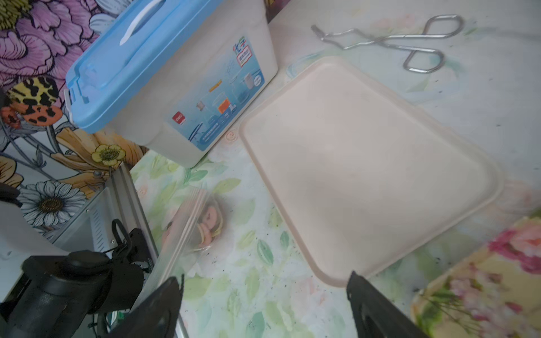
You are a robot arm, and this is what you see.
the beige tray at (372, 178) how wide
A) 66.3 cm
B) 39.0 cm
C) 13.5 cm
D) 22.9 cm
D

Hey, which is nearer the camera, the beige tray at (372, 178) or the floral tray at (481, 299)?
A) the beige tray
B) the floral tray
B

